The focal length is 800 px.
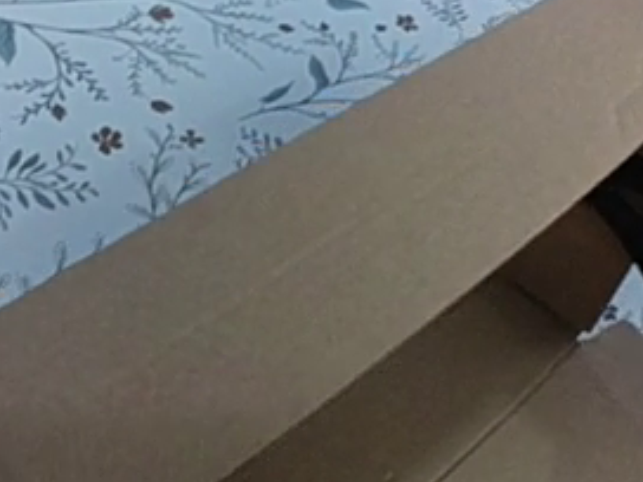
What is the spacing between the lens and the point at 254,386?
0.518 ft

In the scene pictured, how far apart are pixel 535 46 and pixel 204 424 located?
0.147 metres

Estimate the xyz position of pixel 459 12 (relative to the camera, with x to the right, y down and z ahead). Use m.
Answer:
(0.101, -0.166, 0.566)

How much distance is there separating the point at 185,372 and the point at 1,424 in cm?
3.8

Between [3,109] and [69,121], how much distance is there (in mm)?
36

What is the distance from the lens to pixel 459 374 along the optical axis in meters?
0.380

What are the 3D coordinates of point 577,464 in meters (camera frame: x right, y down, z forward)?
(0.126, 0.112, 0.377)

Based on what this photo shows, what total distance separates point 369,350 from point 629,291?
0.339 metres

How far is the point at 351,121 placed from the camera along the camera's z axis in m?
0.201

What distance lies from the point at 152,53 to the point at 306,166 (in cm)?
29.1

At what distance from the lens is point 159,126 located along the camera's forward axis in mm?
424

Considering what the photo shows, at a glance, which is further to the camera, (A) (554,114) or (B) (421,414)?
(B) (421,414)

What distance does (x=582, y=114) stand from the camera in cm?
21.1

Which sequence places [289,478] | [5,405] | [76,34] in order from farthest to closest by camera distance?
[76,34], [289,478], [5,405]

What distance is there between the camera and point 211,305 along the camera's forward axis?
0.167 meters

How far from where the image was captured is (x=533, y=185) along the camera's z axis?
195 millimetres

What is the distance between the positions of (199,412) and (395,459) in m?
0.216

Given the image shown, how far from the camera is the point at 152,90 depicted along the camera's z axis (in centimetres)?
43.6

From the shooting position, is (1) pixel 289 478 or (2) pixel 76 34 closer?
(1) pixel 289 478

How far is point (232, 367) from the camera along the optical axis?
15.9 centimetres

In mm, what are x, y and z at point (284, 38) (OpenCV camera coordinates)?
(-23, -126, 491)

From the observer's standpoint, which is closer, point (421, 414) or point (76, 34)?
point (421, 414)

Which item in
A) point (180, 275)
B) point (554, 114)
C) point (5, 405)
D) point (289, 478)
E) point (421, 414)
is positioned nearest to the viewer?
point (5, 405)
